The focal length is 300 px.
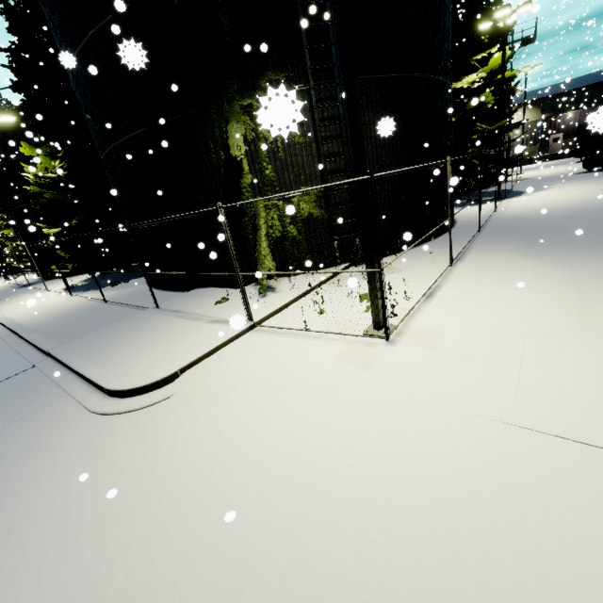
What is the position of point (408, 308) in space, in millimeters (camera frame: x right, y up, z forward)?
(2537, -168, 7152)

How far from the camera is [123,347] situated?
312 inches

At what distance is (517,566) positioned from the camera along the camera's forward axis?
247cm

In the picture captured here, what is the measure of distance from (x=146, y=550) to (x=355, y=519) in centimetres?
222

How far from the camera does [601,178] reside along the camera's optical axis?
20.7 metres

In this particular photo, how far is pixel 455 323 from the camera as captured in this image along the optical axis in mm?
6043

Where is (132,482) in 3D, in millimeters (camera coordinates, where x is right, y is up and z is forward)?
(-2263, -2427, 4035)

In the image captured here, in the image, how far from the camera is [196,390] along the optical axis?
5688 mm

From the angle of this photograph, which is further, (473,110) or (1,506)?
(473,110)

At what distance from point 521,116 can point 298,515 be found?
6166 centimetres

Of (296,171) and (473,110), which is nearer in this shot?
(296,171)

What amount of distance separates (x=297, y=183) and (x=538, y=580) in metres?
10.3

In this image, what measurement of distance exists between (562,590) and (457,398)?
2.22 meters

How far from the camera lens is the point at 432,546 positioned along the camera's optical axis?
2.71 metres

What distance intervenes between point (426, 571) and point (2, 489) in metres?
5.72

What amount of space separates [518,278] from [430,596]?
741cm

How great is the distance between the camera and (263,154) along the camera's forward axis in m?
9.86

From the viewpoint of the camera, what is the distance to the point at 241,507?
3.41 meters

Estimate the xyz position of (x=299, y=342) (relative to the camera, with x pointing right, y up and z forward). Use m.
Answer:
(-0.05, -0.90, 6.61)

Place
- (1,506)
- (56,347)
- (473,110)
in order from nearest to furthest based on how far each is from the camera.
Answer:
(1,506) < (56,347) < (473,110)

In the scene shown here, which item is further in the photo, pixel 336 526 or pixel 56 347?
pixel 56 347

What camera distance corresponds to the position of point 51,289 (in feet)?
68.2

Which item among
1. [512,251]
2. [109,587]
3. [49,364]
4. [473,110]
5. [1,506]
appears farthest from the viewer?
[473,110]
